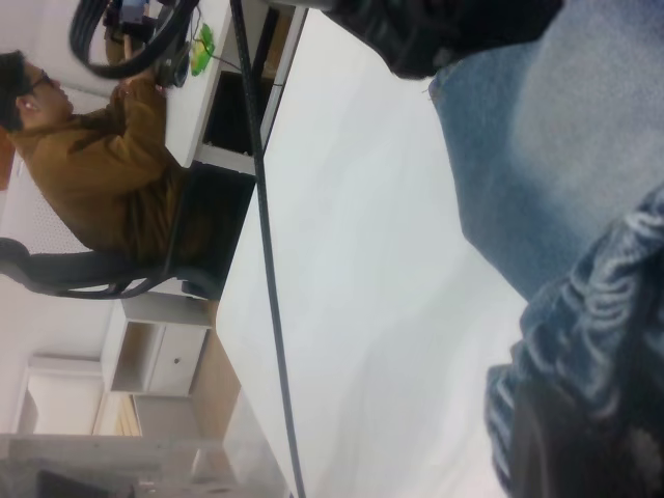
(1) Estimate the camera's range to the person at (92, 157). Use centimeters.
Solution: Around 177.6 cm
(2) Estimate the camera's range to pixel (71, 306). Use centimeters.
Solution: Around 323.6 cm
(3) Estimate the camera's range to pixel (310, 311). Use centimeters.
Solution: Around 60.9 cm
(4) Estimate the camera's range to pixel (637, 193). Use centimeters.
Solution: Around 31.9 cm
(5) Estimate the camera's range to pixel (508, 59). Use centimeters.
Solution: Around 42.4 cm
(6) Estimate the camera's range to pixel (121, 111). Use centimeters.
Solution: Around 187.0 cm
